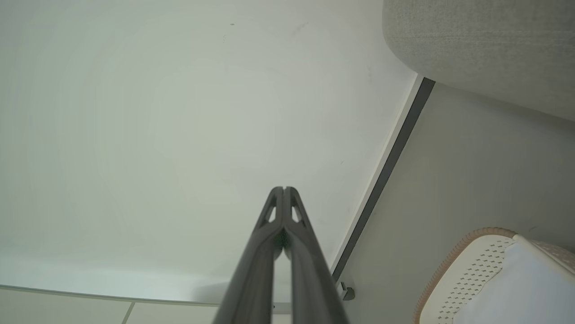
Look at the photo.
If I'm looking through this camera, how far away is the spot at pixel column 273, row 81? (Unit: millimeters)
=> About 614 mm
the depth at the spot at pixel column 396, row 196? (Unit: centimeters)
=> About 76.5 cm
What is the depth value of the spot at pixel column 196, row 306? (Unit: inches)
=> About 32.9 in
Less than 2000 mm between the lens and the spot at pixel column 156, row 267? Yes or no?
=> Yes
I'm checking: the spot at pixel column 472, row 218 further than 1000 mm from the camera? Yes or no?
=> No
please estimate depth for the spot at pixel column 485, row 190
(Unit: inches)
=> About 18.5 in
